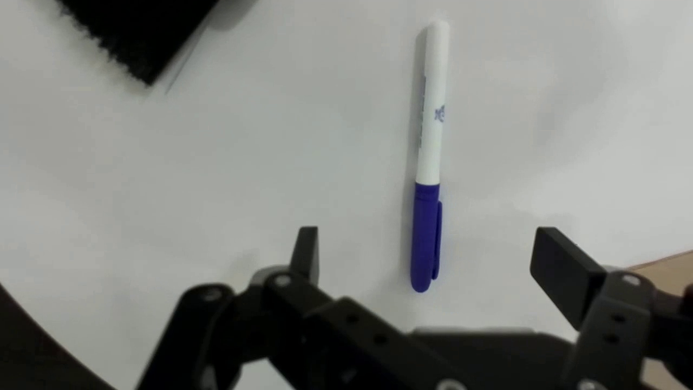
Query: Set the gripper width for the smooth blue cap: how wide is it?
Result: Best guess: 17 mm.
Query: Depth reading at the smooth blue cap?
Result: Depth: 219 mm.
Query: Straight-line distance, the smooth blue cap at pixel (423, 259) to the slim white marker at pixel (433, 118)?
Result: My estimate is 77 mm.
